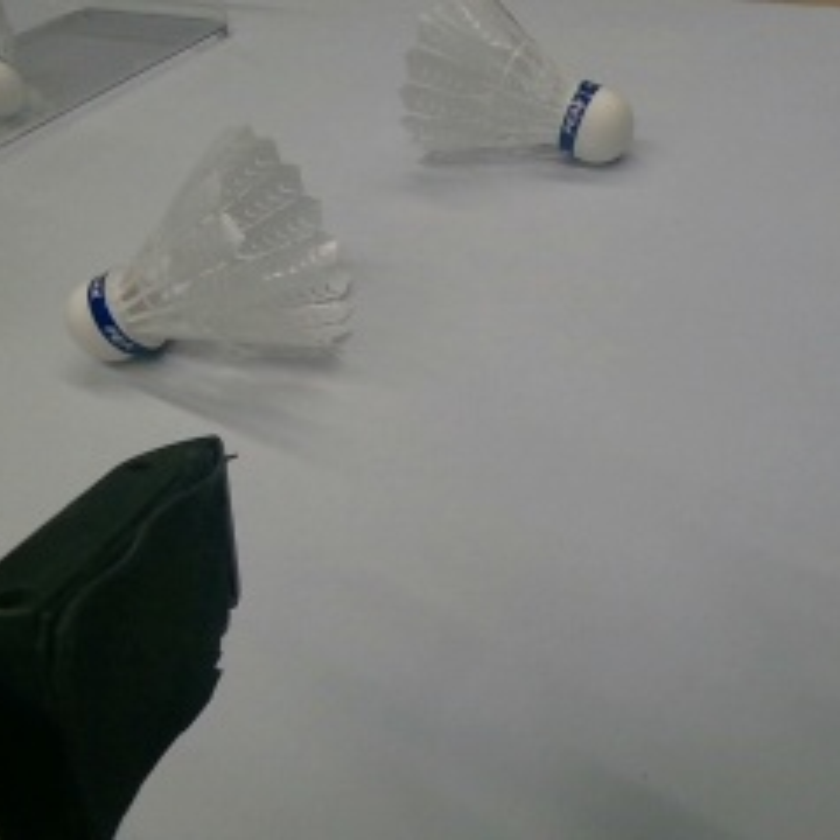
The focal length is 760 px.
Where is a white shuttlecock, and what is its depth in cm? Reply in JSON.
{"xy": [491, 96], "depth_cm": 27.4}
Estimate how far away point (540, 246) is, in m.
0.252
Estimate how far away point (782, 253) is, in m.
0.235
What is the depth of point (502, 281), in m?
0.241
